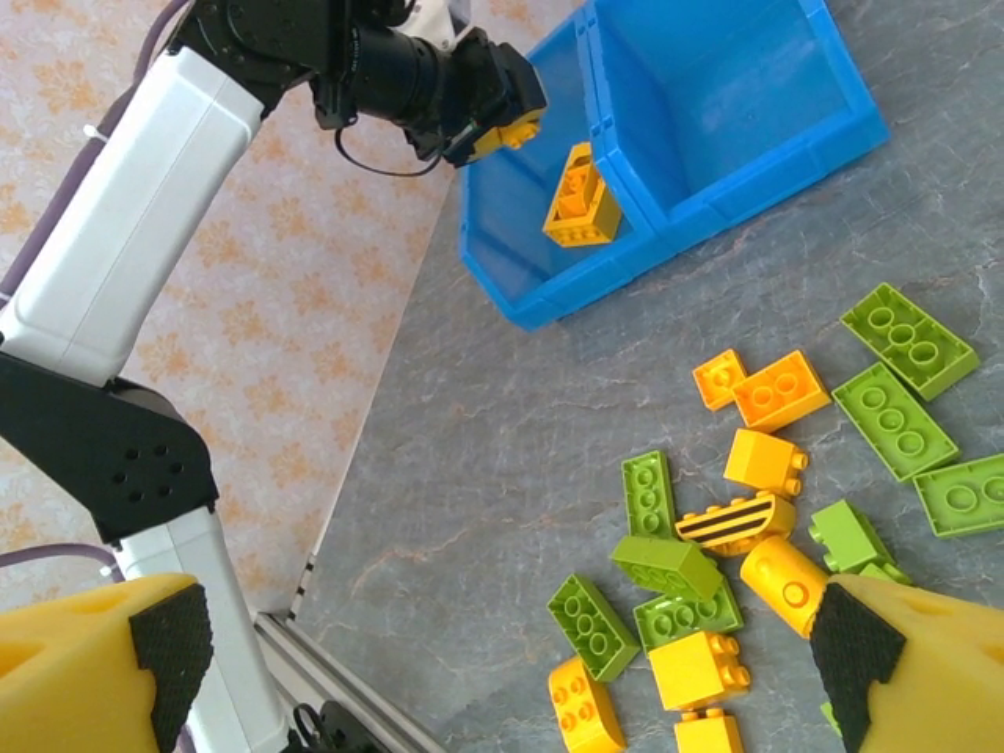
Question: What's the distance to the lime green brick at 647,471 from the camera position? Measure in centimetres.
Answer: 43.3 cm

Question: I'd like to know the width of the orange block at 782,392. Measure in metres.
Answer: 0.049 m

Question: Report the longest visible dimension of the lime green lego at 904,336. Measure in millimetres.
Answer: 67 mm

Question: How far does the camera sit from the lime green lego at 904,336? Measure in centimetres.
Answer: 34.2 cm

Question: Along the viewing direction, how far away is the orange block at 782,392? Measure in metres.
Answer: 0.370 m

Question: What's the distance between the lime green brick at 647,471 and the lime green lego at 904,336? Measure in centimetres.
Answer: 17.9 cm

